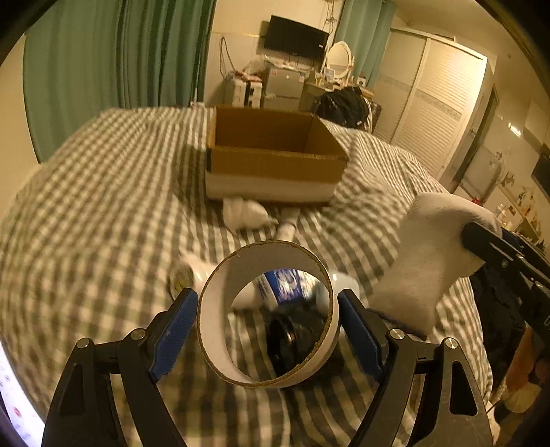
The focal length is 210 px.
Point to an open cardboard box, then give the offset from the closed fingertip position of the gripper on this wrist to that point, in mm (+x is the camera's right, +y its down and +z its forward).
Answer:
(275, 161), offset (12, -136, 147)

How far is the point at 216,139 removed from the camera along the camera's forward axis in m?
0.409

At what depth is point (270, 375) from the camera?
0.493 ft

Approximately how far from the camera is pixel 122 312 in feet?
0.389

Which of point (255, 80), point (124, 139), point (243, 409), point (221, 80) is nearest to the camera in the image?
point (243, 409)

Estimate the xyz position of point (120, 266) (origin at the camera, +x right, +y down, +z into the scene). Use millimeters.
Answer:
(-119, 25, 141)

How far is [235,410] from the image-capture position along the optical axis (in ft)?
0.379

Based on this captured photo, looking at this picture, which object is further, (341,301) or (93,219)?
(93,219)

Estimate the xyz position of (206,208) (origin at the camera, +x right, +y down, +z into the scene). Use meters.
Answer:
(-0.095, -0.044, 0.322)

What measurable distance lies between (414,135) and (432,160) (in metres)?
0.383

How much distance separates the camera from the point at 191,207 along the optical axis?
30.4 centimetres

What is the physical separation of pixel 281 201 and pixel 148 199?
0.661 feet

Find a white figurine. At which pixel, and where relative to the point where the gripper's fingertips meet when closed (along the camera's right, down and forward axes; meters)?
(244, 213), offset (-0.031, -0.066, 0.164)

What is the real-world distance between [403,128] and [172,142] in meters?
2.770

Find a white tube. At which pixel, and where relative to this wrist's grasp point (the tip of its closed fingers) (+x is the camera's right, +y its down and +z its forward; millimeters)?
[289,223], offset (34, -53, 187)

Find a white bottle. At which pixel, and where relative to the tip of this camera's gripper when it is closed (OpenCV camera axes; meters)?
(195,273), offset (-0.052, -0.007, 0.017)

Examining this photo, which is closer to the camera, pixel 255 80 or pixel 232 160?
pixel 232 160

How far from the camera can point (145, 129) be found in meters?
0.380

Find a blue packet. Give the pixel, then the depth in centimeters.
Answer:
[282,287], 19.5 centimeters

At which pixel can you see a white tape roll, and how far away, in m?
[215,330], 0.114 m

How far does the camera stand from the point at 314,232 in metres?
0.316

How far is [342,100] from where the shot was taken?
4.066ft
